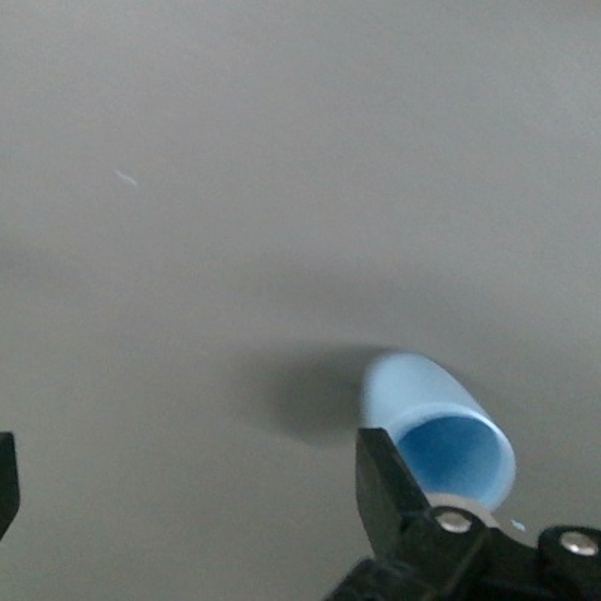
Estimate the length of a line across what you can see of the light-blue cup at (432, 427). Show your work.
Real size ~ 12.5 cm
Opposite edges: (372, 362), (501, 501)
Size in the image = sqrt((501 - 372)**2 + (501 - 362)**2) = 190 px
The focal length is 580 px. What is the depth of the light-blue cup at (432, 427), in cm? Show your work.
Depth = focal length * real size / size in the image = 580 * 12.5 / 190 = 38.2 cm
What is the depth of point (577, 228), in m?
0.405
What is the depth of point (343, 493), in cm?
47.4
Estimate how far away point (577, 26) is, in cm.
37.1
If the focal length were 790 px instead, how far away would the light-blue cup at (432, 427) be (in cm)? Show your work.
Depth = focal length * real size / size in the image = 790 * 12.5 / 190 = 52.0 cm
